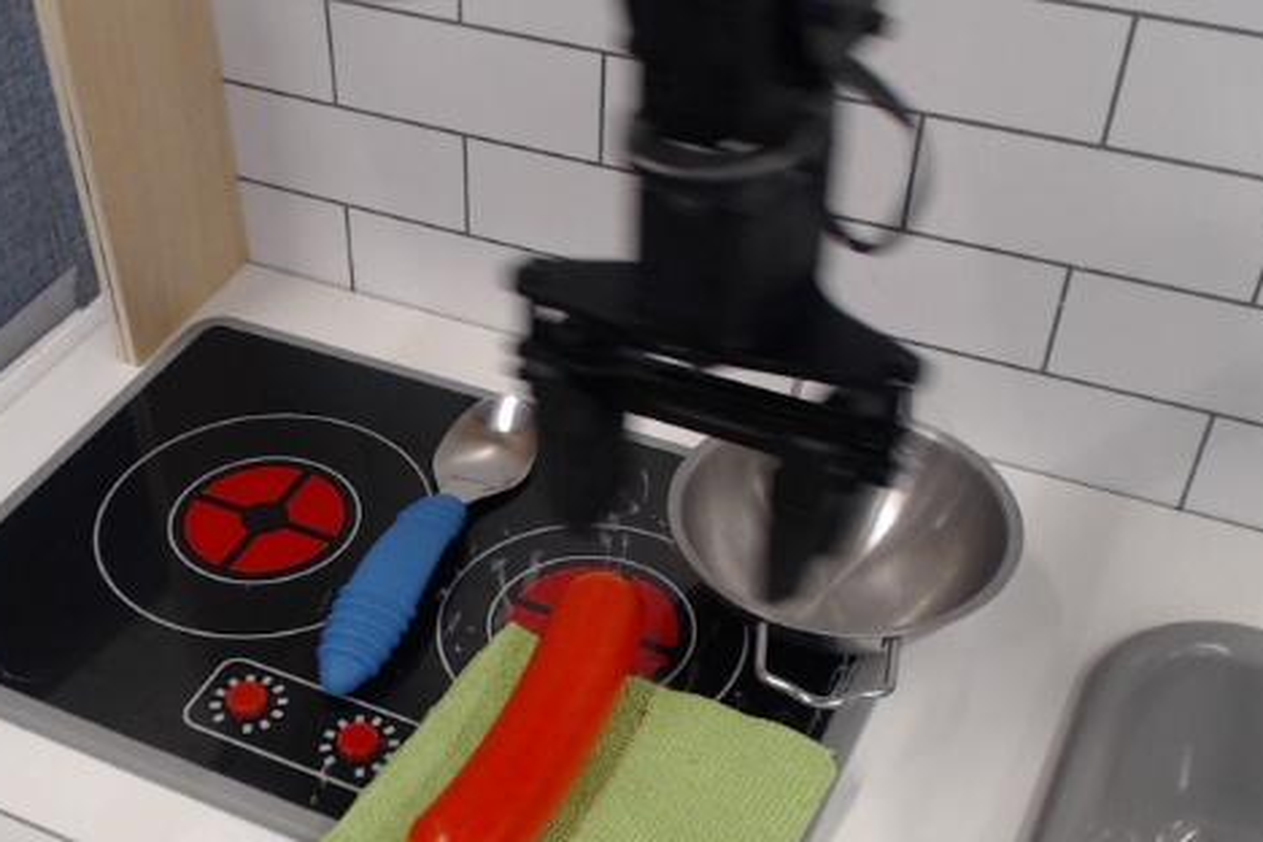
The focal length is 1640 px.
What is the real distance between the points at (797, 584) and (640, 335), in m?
0.070
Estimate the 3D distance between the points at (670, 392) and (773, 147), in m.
0.068
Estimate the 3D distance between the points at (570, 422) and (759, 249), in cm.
6.7
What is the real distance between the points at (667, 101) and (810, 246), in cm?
6.1
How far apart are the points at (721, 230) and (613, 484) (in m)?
0.097
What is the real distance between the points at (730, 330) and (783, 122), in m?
0.045
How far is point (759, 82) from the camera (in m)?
0.320
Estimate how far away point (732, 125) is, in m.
0.327
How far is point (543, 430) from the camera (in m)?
0.402
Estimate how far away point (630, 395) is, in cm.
39.3
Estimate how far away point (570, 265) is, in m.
0.392
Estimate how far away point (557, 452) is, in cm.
40.4
